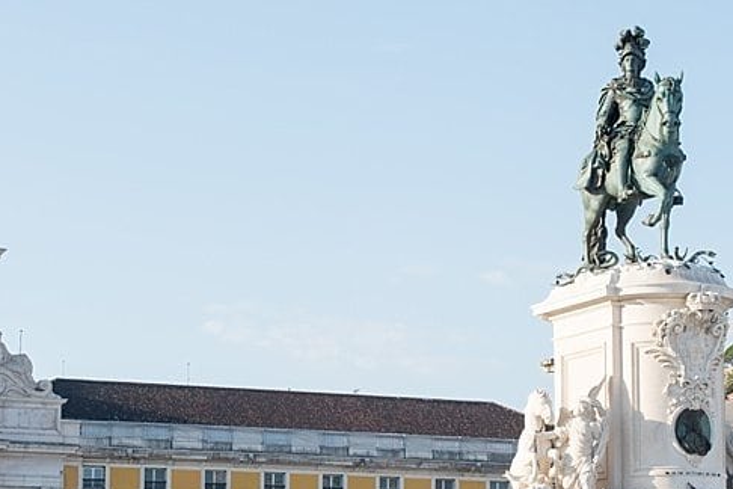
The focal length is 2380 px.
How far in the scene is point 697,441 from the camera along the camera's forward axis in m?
31.3

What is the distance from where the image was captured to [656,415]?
3117 cm

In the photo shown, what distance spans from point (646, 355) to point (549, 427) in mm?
1591

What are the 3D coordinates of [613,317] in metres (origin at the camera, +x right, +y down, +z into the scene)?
(3.28, 0.97, 31.71)

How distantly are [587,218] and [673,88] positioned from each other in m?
2.17

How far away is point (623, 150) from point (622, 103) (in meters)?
0.75

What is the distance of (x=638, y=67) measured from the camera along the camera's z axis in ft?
109

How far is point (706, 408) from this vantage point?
3143 cm

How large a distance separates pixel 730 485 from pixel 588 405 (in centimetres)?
261

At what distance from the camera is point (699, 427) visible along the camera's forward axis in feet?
103

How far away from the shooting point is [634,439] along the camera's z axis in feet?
103

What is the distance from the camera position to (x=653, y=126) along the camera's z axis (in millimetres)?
32326

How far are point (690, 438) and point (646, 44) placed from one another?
19.1 ft

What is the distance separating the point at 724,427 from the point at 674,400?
1.19 m

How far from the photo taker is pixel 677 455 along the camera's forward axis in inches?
1226

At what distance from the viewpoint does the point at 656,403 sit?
102ft

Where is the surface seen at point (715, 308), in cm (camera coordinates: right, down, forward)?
(458, 84, 3134)

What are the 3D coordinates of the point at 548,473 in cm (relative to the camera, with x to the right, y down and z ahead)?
(238, 299, 3119)
